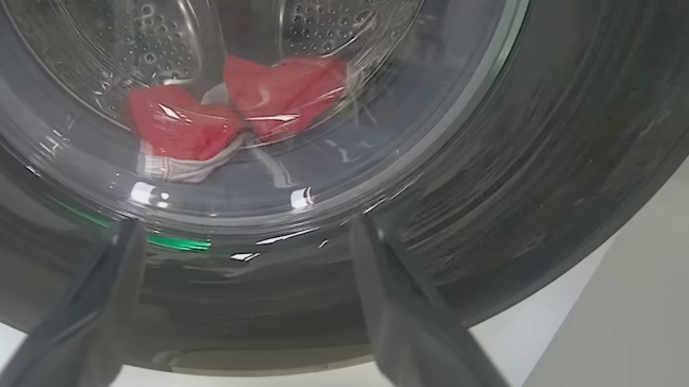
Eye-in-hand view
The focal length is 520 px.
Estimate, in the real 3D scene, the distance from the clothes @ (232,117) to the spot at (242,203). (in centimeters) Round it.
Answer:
roughly 6 centimeters
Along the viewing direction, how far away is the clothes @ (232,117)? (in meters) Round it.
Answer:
roughly 0.35 meters
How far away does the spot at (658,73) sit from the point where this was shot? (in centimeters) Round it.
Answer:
roughly 27 centimeters
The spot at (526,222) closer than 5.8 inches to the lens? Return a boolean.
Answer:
false
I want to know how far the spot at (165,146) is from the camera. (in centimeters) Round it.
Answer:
roughly 34 centimeters
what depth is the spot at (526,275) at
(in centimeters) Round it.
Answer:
roughly 33 centimeters
